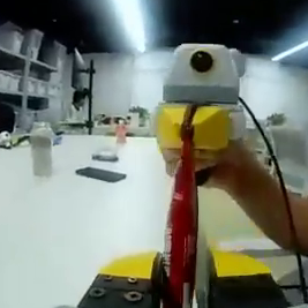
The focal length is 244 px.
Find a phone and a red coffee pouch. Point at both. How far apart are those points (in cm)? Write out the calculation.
Phone: pixel (99, 173), depth ≈ 73.4 cm
Red coffee pouch: pixel (179, 241), depth ≈ 9.8 cm
Offset across the image ≈ 29.3 cm
Depth offset = 73.4 − 9.8 = 63.6 cm
Total distance = √(offset across the image² + depth offset²) = √(29.3² + 63.6²) = 70.0 cm
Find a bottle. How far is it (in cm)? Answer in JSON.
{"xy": [42, 150], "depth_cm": 65.5}
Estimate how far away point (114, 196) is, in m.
0.555
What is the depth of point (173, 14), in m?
3.609
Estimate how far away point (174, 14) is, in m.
3.608
